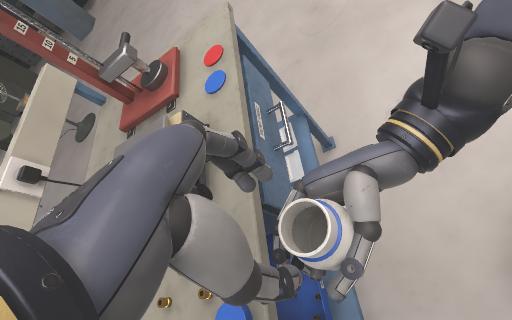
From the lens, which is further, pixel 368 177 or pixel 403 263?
pixel 403 263

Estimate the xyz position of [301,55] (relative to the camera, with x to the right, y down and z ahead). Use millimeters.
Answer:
(292, -670, 1703)

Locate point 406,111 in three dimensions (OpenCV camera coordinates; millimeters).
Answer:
(133, -43, 235)

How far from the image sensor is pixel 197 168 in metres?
0.12

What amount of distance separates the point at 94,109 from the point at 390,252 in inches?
147.58

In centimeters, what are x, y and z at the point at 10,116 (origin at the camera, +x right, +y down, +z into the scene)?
(-533.8, -94.6, 577.5)

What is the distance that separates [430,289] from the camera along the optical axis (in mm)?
925

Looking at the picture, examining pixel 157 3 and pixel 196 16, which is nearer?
pixel 196 16

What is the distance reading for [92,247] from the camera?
0.07 metres

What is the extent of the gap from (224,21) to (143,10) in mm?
3983

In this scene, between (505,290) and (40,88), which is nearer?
(40,88)

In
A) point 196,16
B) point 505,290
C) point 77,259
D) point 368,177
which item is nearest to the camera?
point 77,259

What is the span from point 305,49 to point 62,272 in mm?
1834

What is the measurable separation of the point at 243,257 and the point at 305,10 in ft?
6.79

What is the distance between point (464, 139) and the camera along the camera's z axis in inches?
8.62

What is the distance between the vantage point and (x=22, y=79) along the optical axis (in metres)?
5.25

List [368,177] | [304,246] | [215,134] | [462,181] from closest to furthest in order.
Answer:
[215,134], [368,177], [304,246], [462,181]

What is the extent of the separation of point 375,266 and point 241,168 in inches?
41.23

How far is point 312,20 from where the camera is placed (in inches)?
69.50

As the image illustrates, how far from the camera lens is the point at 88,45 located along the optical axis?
492.7cm

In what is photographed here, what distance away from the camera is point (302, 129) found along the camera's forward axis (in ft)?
3.52

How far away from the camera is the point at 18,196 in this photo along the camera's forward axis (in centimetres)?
62.0

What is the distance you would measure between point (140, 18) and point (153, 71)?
151.84 inches
